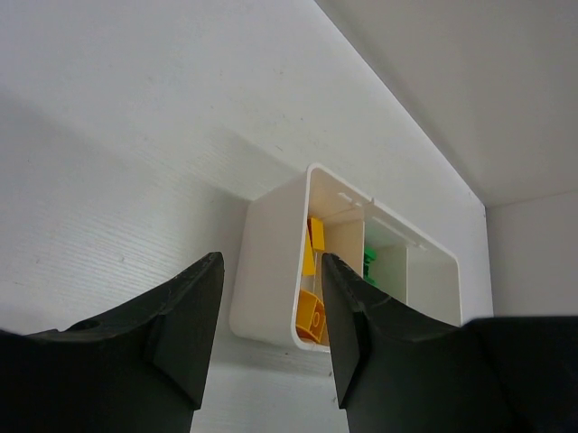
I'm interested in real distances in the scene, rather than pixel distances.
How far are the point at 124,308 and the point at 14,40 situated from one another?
0.801ft

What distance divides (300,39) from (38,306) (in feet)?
1.368

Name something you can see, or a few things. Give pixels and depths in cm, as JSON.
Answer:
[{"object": "tray", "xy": [272, 262], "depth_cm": 27.4}]

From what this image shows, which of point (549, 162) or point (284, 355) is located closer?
point (284, 355)

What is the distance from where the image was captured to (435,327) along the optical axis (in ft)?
0.228

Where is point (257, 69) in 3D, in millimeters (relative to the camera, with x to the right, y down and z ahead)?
(-37, -168, 390)

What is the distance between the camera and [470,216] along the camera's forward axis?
810 millimetres

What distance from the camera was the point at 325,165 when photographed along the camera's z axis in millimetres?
445

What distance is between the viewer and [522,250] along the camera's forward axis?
2.806 ft

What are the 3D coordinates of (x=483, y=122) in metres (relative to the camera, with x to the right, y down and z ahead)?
(0.375, -0.193, 0.680)

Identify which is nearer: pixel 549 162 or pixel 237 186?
pixel 237 186

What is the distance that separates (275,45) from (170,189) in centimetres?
24.2

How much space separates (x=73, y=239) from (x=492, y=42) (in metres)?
0.611

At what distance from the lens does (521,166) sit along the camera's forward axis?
0.776m

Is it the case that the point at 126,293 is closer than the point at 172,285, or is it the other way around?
the point at 172,285

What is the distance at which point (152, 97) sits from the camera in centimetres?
29.2

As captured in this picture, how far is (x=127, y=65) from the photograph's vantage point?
0.282 m

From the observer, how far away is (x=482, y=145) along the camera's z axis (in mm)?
740
